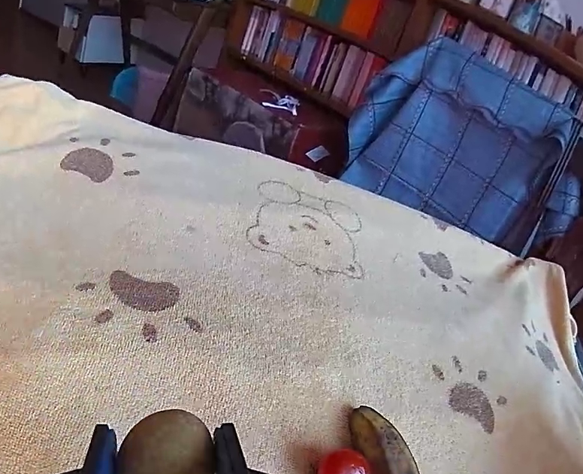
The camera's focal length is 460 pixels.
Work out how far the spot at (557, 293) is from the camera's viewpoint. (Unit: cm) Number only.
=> 49.1
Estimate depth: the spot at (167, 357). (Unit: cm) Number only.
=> 23.0
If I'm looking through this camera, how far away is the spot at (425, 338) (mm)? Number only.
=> 342
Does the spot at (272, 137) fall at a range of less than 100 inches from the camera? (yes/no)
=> Yes
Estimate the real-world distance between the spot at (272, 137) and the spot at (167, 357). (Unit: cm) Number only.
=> 123.6
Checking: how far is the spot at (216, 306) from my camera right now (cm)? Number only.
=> 27.9
